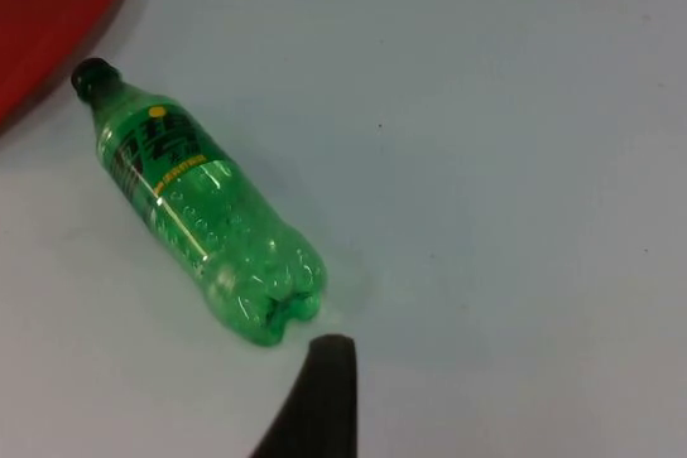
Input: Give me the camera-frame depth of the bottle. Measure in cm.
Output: 40.9 cm.
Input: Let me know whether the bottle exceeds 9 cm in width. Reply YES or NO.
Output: NO.
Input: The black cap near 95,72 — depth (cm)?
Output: 52.3 cm.
